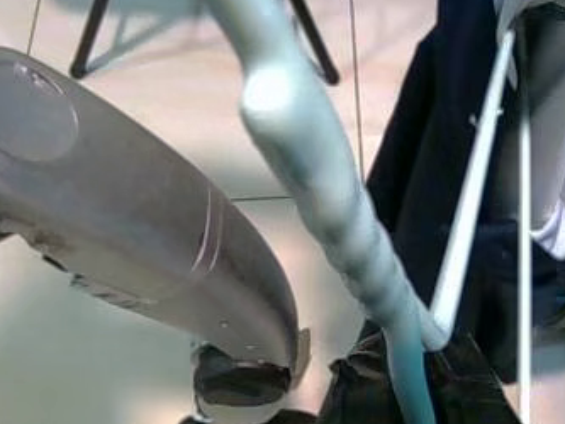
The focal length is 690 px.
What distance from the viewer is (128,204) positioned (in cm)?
35.8

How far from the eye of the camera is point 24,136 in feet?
1.037

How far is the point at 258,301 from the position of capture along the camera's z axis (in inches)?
17.92

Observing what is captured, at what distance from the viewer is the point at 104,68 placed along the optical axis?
116.5cm

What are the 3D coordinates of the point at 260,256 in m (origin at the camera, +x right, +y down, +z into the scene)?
(-0.014, 0.030, 0.457)

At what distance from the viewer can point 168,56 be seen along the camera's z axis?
3.786 ft

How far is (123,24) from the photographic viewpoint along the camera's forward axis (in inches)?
47.60

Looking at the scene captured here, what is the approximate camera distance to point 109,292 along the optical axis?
400 mm

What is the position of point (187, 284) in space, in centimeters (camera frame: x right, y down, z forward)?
(-5.5, 4.2, 40.1)

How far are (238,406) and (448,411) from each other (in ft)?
1.634

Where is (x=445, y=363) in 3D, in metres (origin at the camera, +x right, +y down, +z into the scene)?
(0.020, 0.018, 0.080)

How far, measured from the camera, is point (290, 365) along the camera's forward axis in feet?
1.714

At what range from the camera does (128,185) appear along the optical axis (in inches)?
14.15

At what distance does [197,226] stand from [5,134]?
0.122 meters
